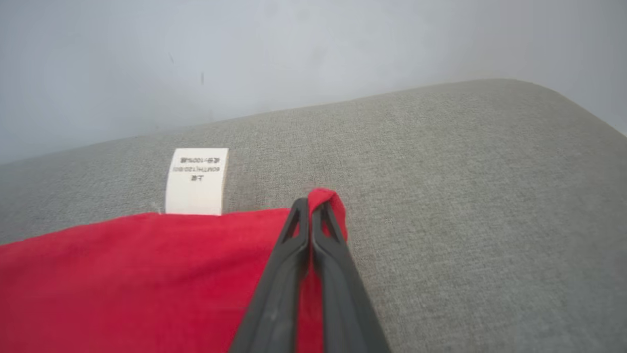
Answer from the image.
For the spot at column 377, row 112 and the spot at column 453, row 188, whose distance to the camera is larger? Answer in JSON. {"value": "spot at column 377, row 112"}
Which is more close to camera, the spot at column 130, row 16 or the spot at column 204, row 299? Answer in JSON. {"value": "spot at column 204, row 299"}
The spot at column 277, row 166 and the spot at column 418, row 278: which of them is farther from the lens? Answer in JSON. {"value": "spot at column 277, row 166"}
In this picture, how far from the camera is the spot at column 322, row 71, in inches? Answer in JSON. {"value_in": 15.0}
